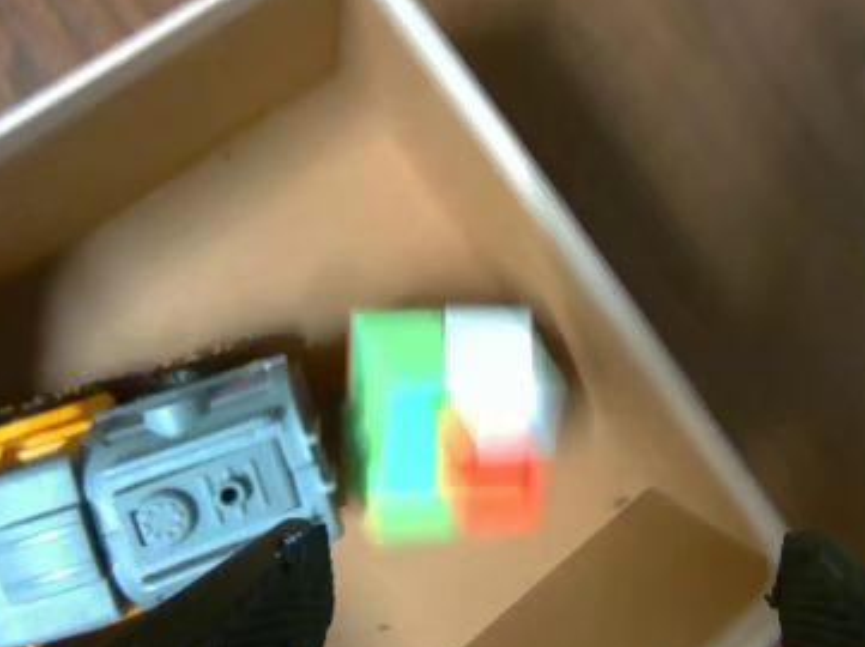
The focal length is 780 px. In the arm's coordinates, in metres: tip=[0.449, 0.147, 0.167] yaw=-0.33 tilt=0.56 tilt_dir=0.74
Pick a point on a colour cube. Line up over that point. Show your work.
Colour cube: pixel (456, 391)
Where the gripper would land: (423, 456)
Error right in the image: about 0.009 m
Error up in the image: about 0.018 m
Image right, in the arm's axes = (cos(yaw), sin(yaw)) = (cos(-0.33), sin(-0.33)) = (0.946, -0.324)
Image up, in the arm's axes = (-sin(yaw), cos(yaw)) = (0.324, 0.946)
Move = error right * image right + error up * image up = 0.009 * (0.946, -0.324) + 0.018 * (0.324, 0.946) = (0.014, 0.014) m
Goal = tip + move = (0.449, 0.147) + (0.014, 0.014) = (0.463, 0.161) m
Distance to move = sqrt(0.014^2 + 0.014^2) = 0.01980 m
Lined up to begin with (within 0.02 m)? 0.01980 < 0.02, so yes
